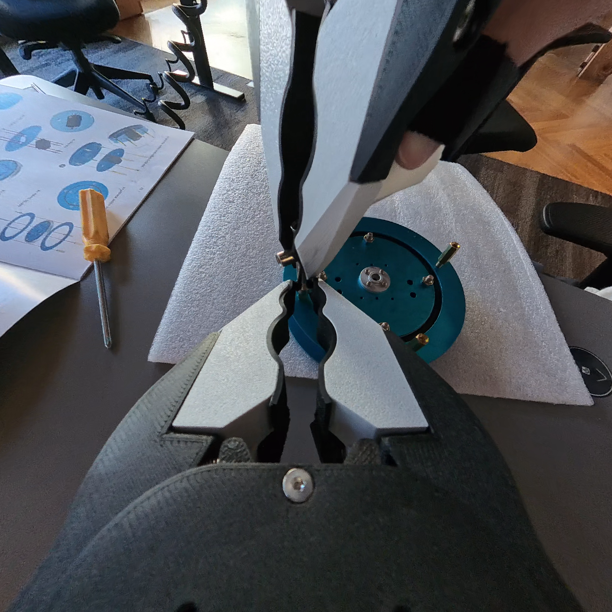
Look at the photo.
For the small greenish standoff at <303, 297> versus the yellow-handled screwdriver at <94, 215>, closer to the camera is the small greenish standoff.
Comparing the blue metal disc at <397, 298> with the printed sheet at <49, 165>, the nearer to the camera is the blue metal disc.
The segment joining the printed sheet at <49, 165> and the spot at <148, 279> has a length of 6.9 in.
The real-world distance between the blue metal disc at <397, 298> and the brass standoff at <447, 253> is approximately 1.8 in.
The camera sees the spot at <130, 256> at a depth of 8.1 in.
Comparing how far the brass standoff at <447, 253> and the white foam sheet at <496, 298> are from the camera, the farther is the white foam sheet.
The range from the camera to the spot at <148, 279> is 7.8 in.
